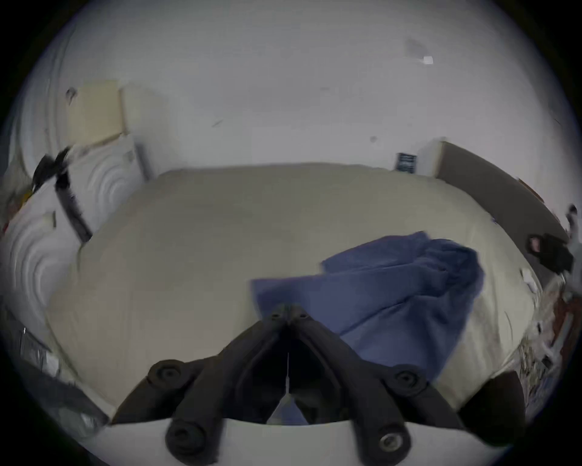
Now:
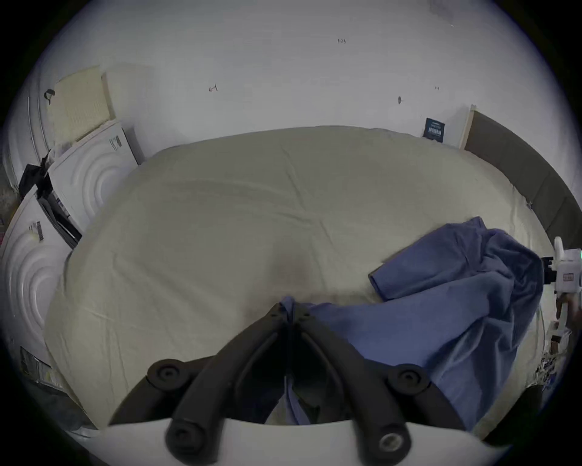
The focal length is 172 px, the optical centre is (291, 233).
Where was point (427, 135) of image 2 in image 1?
[399, 167]
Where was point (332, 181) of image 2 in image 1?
[306, 208]
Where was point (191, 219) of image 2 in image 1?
[206, 229]
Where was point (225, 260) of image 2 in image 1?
[232, 253]
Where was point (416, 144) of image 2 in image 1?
[384, 177]
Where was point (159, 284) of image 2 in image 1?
[183, 268]
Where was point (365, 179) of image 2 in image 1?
[330, 207]
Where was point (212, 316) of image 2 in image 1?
[223, 284]
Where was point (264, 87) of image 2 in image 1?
[260, 126]
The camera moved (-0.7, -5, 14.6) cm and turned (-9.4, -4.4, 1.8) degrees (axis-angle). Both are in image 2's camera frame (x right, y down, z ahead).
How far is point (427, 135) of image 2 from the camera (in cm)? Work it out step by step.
In image 1: (399, 167)
Lens distortion: too large to triangulate
Depth by eye ≈ 73.8 cm
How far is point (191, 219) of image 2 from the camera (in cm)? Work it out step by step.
In image 1: (206, 229)
Lens distortion: too large to triangulate
Depth by eye ≈ 29.0 cm
